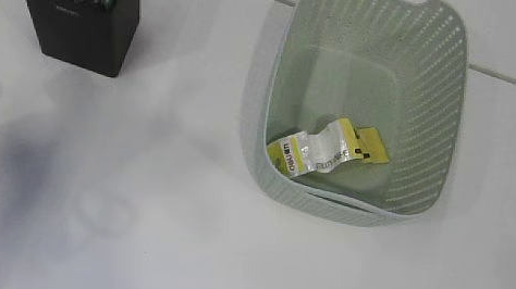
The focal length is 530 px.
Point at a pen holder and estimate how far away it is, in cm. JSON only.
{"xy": [86, 35], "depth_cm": 44.7}
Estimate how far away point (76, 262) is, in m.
0.458
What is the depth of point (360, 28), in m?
0.515
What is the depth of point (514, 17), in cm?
58.0
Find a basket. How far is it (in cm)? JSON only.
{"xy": [367, 57], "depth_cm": 53.9}
